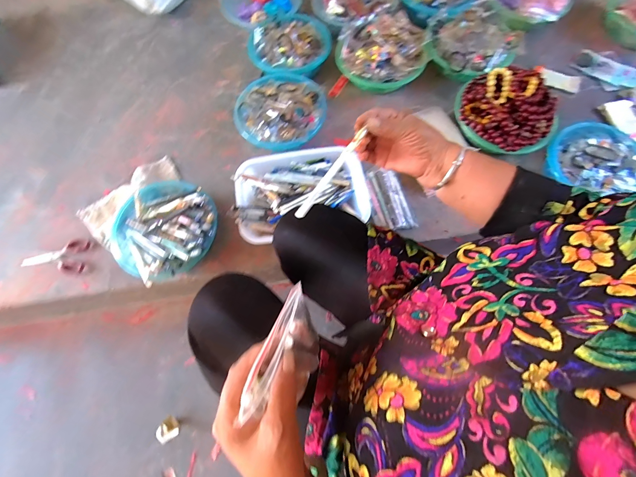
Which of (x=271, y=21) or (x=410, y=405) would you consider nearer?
(x=410, y=405)

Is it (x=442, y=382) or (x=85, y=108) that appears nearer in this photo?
(x=442, y=382)

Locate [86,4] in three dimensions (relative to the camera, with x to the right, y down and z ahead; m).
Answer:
(-0.787, -0.793, 1.010)

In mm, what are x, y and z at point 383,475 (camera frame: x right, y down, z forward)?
(46, 167, 210)

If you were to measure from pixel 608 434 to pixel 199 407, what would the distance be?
84.5cm

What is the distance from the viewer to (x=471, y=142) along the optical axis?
2.478 ft

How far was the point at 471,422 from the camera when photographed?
0.191 metres

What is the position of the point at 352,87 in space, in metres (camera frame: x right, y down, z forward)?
(0.096, -0.422, 0.830)

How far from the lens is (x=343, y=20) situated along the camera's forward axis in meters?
0.858

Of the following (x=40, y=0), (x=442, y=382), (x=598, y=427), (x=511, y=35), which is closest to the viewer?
(x=598, y=427)

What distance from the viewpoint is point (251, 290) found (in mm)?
449

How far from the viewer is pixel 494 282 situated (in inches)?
9.83

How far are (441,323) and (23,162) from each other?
41.59 inches

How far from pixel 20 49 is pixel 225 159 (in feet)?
2.654

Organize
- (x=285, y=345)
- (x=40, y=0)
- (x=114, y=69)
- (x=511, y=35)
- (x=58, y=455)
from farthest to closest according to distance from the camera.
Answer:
(x=40, y=0)
(x=114, y=69)
(x=511, y=35)
(x=58, y=455)
(x=285, y=345)

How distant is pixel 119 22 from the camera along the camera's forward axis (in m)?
0.968

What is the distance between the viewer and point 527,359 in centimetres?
18.6

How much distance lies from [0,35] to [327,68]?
1019mm

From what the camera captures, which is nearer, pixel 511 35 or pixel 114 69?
pixel 511 35

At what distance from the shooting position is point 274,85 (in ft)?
2.548

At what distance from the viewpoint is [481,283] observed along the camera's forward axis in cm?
25.6

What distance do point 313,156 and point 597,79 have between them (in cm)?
87.0

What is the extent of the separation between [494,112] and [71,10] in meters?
1.385
